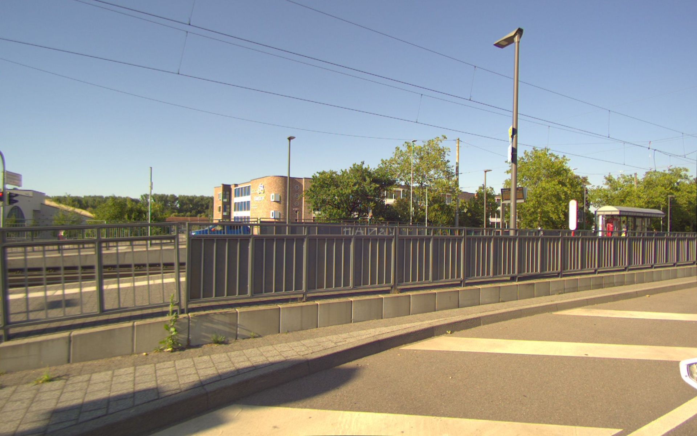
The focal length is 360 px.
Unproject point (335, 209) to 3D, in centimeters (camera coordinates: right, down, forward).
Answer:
(-154, -105, 3507)

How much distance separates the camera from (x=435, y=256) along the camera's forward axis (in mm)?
5774

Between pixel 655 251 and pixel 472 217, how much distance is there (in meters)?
35.8

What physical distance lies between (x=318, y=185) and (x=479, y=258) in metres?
29.9

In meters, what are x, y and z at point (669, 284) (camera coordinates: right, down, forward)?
(7.95, 1.52, 8.92)

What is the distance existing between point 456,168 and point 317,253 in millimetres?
40707

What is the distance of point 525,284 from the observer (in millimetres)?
6650

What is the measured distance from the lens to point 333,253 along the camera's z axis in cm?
479

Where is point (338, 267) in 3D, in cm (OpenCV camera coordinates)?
(-18, 63, 494)

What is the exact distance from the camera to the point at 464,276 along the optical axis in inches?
240

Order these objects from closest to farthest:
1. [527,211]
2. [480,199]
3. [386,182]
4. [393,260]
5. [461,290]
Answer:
[393,260] < [461,290] < [386,182] < [480,199] < [527,211]

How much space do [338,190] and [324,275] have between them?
1144 inches

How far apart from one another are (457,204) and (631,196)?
34.9 meters

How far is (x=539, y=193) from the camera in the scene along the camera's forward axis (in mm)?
45960

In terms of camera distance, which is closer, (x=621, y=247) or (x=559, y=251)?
(x=559, y=251)

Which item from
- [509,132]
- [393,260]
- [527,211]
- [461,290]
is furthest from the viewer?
[527,211]

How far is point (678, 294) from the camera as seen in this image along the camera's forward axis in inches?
317

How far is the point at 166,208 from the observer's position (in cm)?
3540

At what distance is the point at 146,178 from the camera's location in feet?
45.7

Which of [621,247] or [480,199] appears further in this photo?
[480,199]

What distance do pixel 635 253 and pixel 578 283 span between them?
9.95 ft

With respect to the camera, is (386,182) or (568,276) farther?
(386,182)

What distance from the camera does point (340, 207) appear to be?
3741cm
